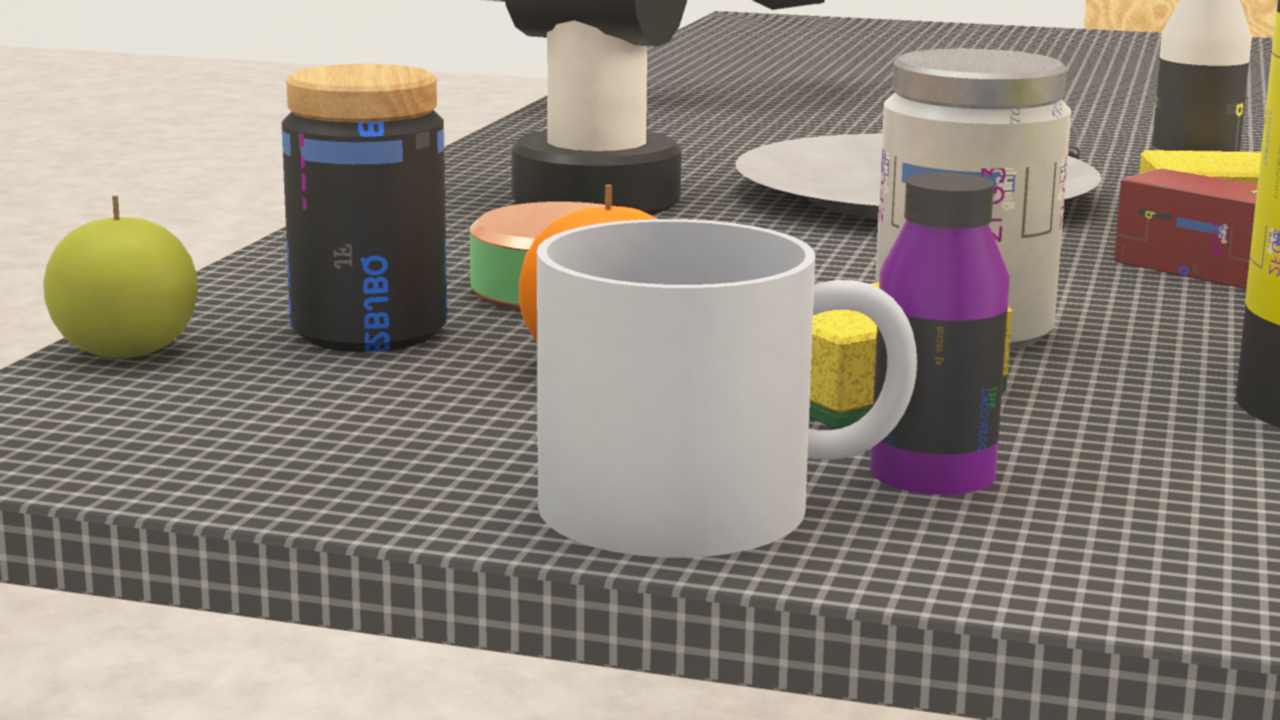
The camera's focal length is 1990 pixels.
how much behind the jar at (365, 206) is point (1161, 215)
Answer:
163 mm
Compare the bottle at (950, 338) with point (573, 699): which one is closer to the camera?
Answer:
the bottle at (950, 338)
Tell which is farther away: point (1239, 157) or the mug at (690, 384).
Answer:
point (1239, 157)
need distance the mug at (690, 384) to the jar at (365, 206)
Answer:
250 mm
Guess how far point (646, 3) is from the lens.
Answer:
1060 mm
